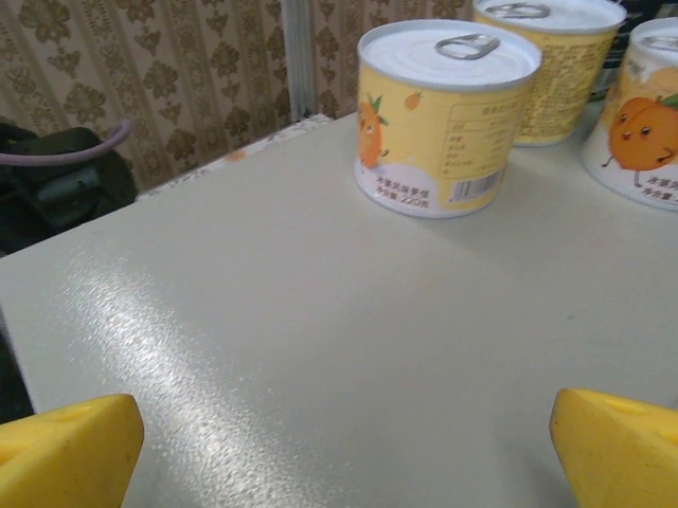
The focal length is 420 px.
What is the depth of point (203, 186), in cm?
20.6
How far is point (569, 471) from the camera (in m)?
0.09
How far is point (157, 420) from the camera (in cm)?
12.2
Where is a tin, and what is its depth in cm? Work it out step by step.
Location: (629, 152)
Edge pixels: (629, 44), (629, 197)
Apparent size = 197 - 44 = 153 px
Physical size ≈ 6.9 cm
Depth = focal length × physical size / apparent size = 420 × 6.9 / 153 = 18.9 cm
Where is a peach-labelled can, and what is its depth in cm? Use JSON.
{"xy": [446, 84], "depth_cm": 15.1}
